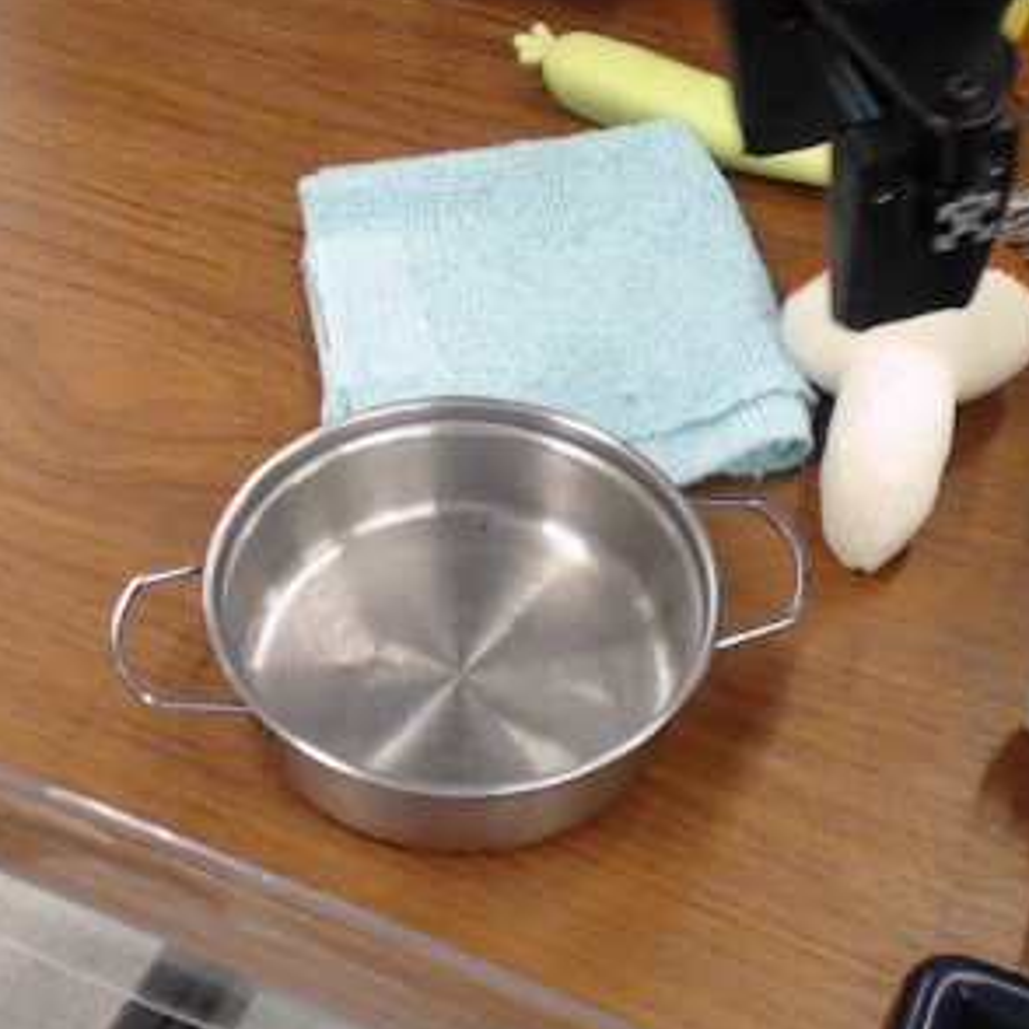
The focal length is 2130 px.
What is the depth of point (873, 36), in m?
0.35
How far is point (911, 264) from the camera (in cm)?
38.0
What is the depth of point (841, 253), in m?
0.38
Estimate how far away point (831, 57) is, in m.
0.38
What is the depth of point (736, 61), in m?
0.41
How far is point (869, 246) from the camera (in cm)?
36.3
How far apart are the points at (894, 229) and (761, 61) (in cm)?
6.7
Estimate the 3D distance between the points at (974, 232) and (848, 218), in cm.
2.3
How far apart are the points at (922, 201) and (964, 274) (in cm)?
3.5
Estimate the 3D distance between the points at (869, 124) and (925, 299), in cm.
4.5
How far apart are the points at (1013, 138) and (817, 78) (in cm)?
7.4
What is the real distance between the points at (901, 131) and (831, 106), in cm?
7.6
